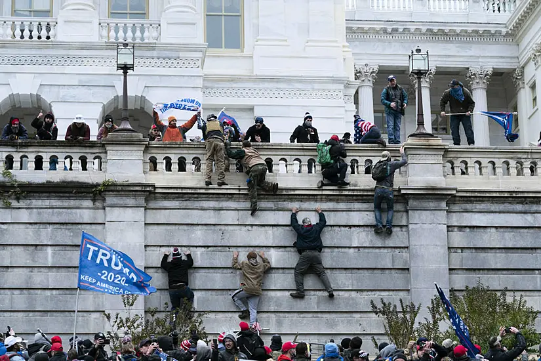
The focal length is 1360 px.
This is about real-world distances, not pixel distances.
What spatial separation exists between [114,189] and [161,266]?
7.63ft

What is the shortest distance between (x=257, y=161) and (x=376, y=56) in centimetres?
3548

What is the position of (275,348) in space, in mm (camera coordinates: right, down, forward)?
(111, 3551, 28859)

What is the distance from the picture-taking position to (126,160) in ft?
114

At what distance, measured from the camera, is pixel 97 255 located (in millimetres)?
30078

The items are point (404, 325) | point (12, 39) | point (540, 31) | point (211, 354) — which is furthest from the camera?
point (540, 31)

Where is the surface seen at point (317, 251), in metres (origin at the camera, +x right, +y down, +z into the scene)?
(1.18, 1.78, 34.44)

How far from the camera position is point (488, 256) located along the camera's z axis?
35094 millimetres

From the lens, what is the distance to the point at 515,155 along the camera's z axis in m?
36.2

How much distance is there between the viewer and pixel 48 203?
113ft

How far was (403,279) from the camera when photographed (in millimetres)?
34656

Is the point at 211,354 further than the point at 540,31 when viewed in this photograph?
No

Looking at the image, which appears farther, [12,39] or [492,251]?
[12,39]

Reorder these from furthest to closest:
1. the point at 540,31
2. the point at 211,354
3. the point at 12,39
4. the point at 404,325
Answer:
1. the point at 540,31
2. the point at 12,39
3. the point at 404,325
4. the point at 211,354

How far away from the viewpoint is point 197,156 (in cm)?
3525

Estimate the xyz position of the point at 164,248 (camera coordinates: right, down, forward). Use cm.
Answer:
(-266, 171, 3431)

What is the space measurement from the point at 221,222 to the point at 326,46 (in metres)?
14.7

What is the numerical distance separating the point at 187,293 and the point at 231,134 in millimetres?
5417

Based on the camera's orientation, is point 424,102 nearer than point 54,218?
No

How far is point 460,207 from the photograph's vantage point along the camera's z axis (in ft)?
116

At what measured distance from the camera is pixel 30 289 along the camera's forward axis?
110 ft

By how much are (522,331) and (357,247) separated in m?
5.47

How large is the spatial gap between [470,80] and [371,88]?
5.06m
